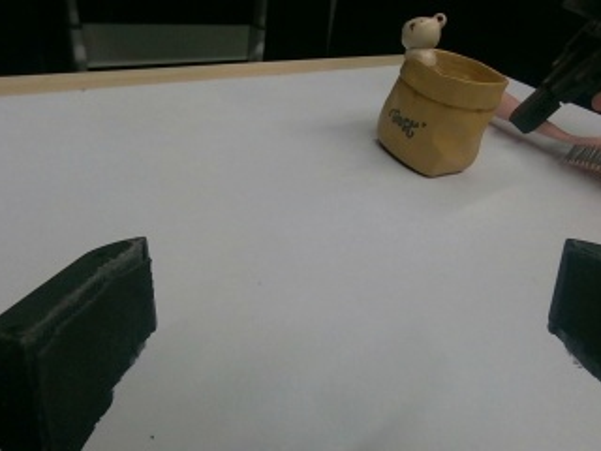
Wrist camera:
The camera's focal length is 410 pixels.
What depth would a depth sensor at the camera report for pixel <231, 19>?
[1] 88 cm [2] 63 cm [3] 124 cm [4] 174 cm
[4]
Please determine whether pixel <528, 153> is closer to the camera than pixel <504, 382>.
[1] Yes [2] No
[2]
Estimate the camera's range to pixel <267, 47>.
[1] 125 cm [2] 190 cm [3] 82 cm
[2]
